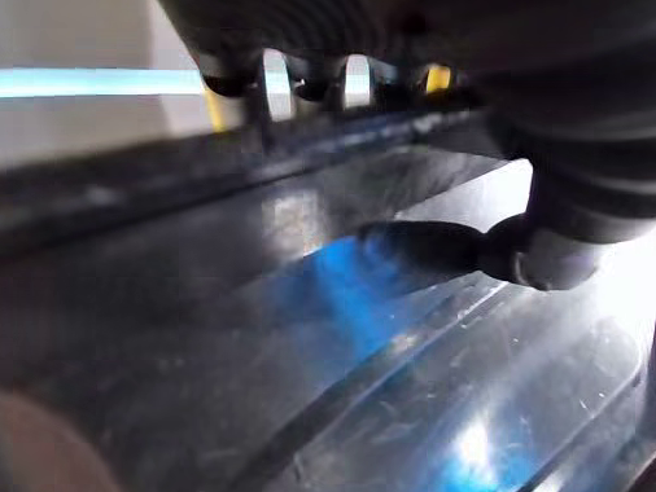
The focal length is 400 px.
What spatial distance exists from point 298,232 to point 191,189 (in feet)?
0.073

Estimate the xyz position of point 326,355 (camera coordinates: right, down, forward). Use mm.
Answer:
(0, 25, 91)

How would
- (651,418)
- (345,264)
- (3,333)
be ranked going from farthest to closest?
(651,418), (345,264), (3,333)

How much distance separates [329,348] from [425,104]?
0.055 meters

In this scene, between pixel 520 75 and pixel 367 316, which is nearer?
pixel 520 75

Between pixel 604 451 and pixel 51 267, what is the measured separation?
0.601 ft

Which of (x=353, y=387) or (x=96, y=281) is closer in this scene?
(x=96, y=281)

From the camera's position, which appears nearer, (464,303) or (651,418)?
(464,303)

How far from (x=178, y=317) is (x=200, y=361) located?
0.033 ft

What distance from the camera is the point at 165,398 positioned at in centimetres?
7.7

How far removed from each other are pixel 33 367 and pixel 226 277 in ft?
0.108

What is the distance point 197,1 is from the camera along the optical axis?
0.063 meters

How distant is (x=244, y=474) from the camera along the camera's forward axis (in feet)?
0.279

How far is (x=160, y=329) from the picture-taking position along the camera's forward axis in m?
0.075

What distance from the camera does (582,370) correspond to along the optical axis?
135 mm

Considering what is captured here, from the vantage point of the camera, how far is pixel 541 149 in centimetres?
5.8

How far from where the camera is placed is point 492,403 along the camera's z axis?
116 mm

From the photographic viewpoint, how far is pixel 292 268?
0.085 metres

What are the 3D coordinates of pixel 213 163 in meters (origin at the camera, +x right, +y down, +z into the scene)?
(-0.018, -0.013, 0.069)

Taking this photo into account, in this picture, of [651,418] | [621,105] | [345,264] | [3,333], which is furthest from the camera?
[651,418]

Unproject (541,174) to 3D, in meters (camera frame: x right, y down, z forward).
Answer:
(0.034, -0.011, 0.064)

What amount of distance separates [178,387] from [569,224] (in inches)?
3.01

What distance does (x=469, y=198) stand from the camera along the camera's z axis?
101mm
